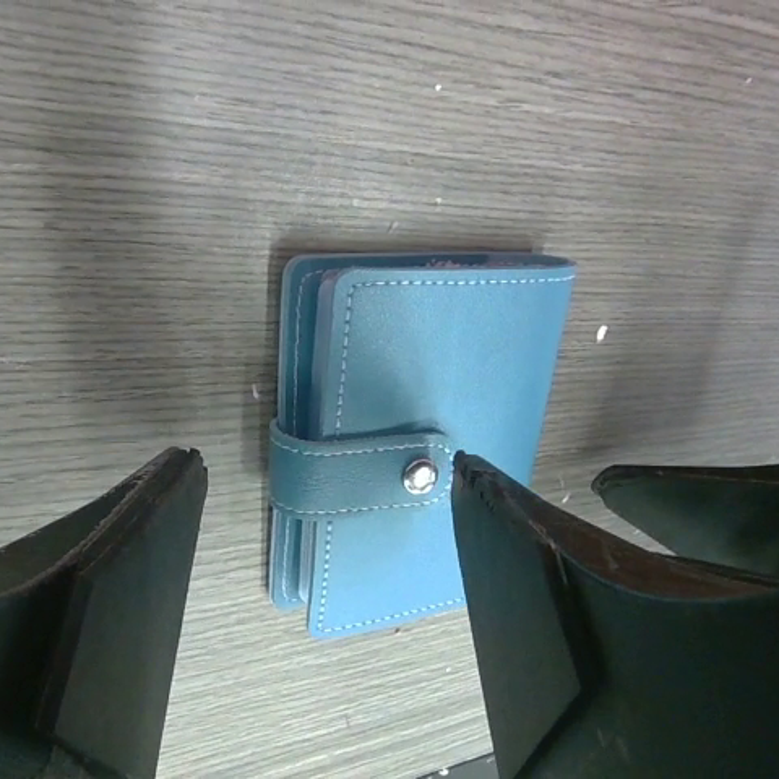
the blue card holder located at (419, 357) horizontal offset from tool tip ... Right by 2.3 cm
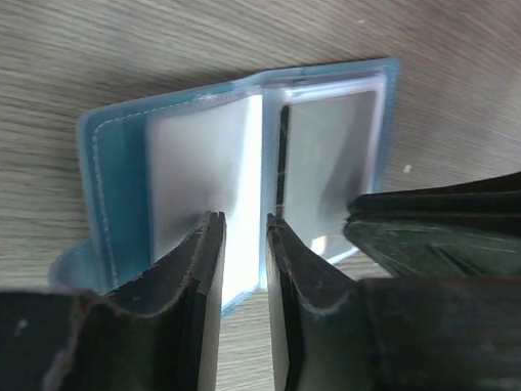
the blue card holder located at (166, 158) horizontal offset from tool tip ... Left by 2.9 cm
